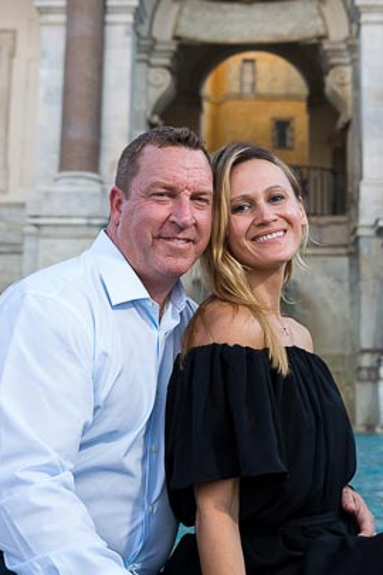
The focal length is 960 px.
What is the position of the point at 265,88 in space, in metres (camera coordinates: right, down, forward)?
(2.61, -6.97, 33.29)

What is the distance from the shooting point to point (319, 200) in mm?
19393

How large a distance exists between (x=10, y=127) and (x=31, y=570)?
1404 cm

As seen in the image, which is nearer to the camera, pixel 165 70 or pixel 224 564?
pixel 224 564

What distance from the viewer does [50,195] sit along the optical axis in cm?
1272

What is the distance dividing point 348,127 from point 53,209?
5.19m

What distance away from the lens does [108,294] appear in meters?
2.03

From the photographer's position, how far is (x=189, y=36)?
15166mm

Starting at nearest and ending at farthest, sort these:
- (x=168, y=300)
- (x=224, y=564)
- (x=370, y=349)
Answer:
(x=224, y=564), (x=168, y=300), (x=370, y=349)

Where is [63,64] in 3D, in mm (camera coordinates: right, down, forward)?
(-1802, -3135, 13427)

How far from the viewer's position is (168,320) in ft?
7.07

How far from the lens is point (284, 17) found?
49.3ft

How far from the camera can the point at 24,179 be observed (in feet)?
49.2

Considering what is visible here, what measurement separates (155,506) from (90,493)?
144 mm

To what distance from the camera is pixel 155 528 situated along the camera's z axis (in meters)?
2.04

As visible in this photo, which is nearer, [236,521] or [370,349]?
[236,521]

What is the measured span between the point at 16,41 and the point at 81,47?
2623 mm

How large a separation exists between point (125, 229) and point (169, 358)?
0.30 metres

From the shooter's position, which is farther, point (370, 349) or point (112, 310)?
point (370, 349)

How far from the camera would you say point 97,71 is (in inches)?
518

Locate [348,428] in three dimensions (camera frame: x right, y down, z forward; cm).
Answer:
(36, 32, 219)

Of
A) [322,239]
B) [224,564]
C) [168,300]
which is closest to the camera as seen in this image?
[224,564]

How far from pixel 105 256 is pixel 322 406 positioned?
0.57 metres
